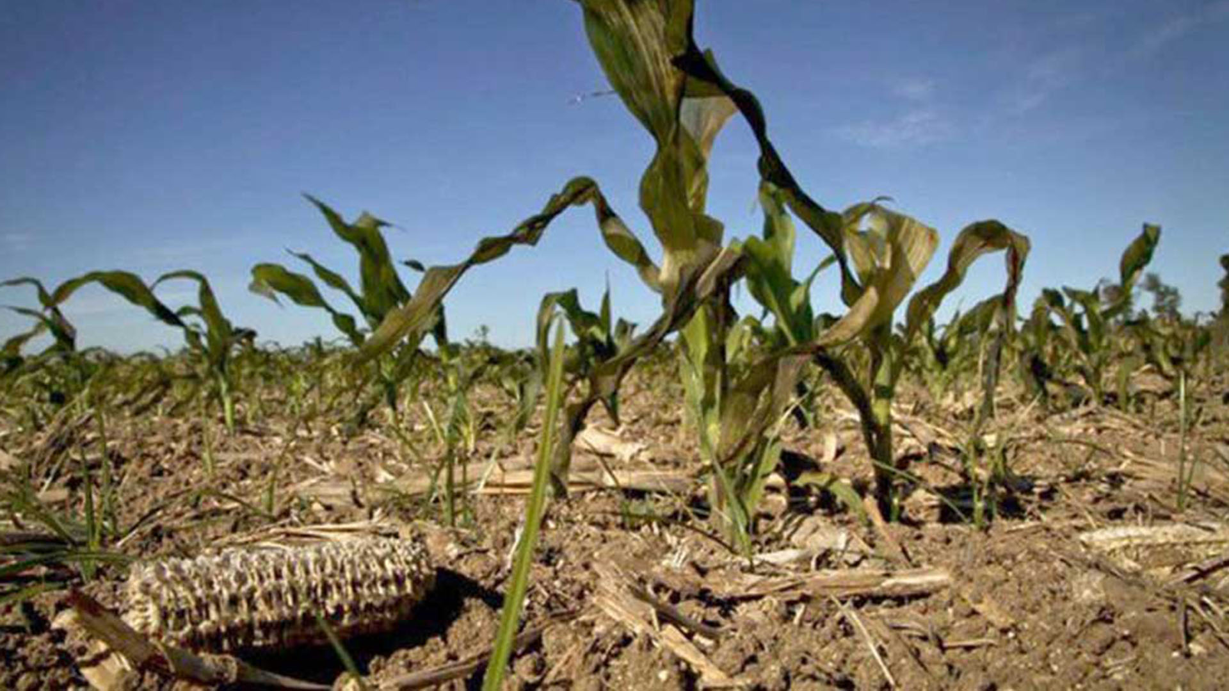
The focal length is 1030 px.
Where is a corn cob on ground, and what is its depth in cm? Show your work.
Location: (276, 593)
Edges: (127, 610), (434, 578)
Apparent span = sqrt((434 - 127)^2 + (610 - 578)^2) = 309 px
Physical span: about 15.9 cm
Depth = focal length * physical span / apparent span = 1030 * 15.9 / 309 = 53.0 cm
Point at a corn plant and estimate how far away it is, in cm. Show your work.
Location: (889, 284)
Edges: (876, 495), (928, 228)
Apparent span = sqrt((928 - 876)^2 + (495 - 228)^2) = 272 px
Physical span: about 18.8 cm
Depth = focal length * physical span / apparent span = 1030 * 18.8 / 272 = 71.2 cm
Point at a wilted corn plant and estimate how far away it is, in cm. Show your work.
Location: (365, 299)
Edges: (308, 196), (412, 373)
Apparent span = sqrt((412 - 308)^2 + (373 - 196)^2) = 205 px
Physical span: about 22.8 cm
Depth = focal length * physical span / apparent span = 1030 * 22.8 / 205 = 114.6 cm
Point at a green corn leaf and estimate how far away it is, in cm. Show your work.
Location: (495, 248)
Edges: (360, 349), (611, 212)
Apparent span = sqrt((611 - 360)^2 + (349 - 212)^2) = 286 px
Physical span: about 19.3 cm
Depth = focal length * physical span / apparent span = 1030 * 19.3 / 286 = 69.5 cm
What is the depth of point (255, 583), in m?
0.527
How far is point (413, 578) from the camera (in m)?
0.561
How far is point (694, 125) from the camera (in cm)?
74.7
